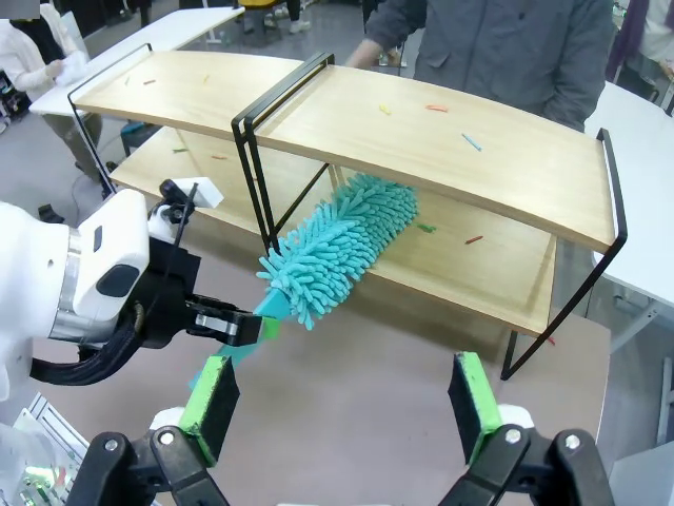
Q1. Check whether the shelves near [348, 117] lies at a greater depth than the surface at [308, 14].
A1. Nope.

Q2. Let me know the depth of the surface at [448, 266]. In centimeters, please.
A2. 50.7

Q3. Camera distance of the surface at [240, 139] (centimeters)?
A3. 40.4

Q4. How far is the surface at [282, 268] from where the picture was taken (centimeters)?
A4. 41.5

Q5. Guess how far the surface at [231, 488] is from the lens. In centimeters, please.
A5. 47.9

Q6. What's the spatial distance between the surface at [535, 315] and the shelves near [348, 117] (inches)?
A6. 13.5

